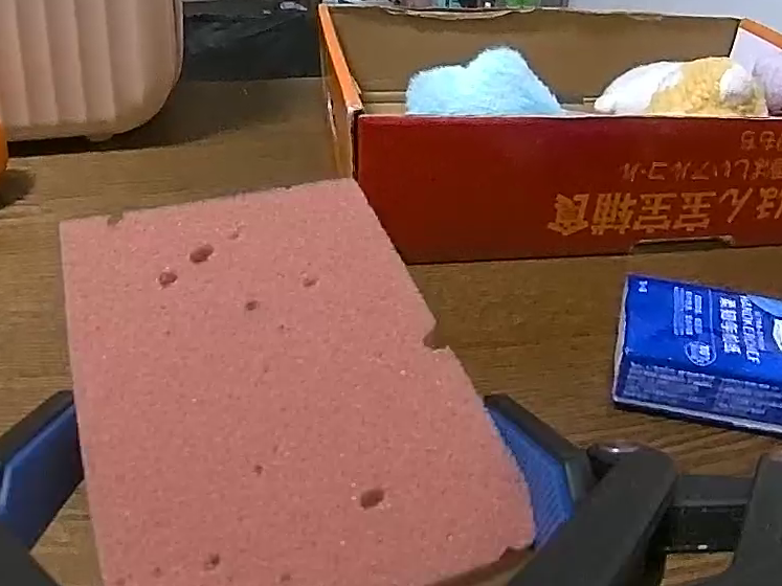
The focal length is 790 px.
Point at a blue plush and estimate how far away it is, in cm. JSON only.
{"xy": [485, 83], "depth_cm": 33.2}
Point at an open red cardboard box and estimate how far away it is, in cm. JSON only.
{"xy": [637, 203], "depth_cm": 33.1}
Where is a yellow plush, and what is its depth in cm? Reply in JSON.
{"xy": [689, 88], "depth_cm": 36.0}
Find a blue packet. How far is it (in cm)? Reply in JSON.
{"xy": [715, 355], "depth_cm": 23.3}
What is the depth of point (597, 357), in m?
0.278
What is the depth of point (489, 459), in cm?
11.9
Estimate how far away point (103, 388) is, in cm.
13.0
